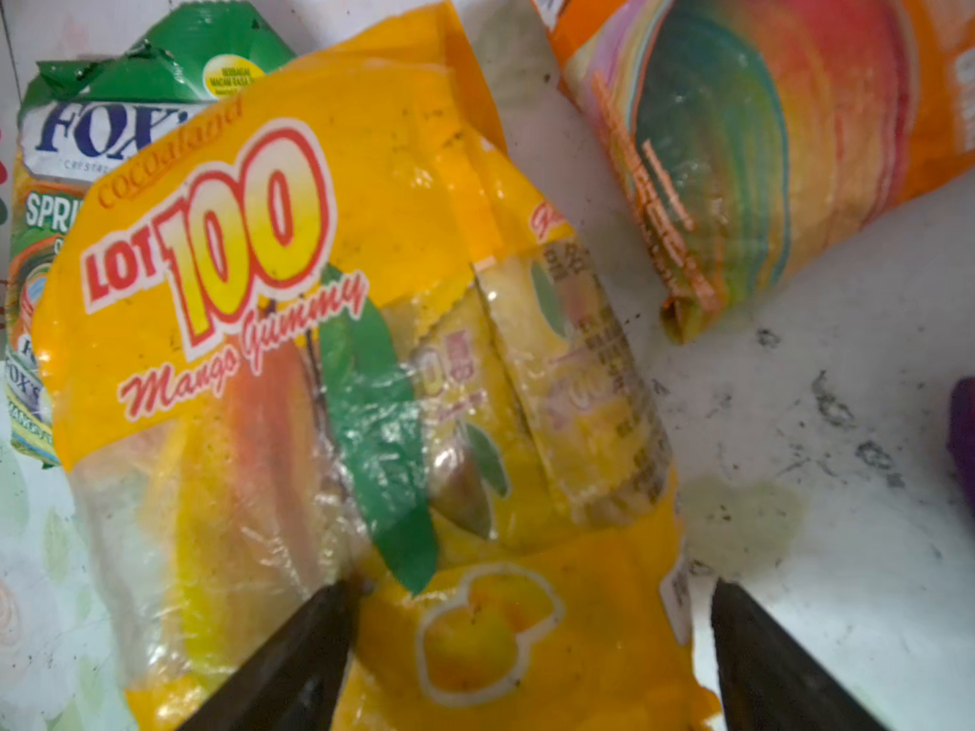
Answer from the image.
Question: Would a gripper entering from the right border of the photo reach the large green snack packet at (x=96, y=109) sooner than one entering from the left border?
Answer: No.

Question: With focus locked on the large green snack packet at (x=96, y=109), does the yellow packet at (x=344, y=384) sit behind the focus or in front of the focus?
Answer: In front of the focus.

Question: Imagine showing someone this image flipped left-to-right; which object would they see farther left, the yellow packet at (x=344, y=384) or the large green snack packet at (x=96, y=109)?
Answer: The yellow packet.

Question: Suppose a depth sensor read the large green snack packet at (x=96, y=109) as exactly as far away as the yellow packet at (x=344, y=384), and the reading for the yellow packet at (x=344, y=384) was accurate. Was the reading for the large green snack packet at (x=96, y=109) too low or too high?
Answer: Too low.

